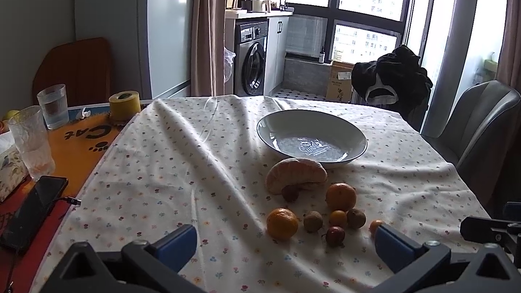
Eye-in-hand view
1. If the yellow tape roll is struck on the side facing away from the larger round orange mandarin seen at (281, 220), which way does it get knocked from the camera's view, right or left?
right
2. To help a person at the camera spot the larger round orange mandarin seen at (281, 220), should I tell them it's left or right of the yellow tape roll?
right
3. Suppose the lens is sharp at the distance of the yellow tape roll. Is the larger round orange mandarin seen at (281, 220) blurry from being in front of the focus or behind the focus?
in front of the focus
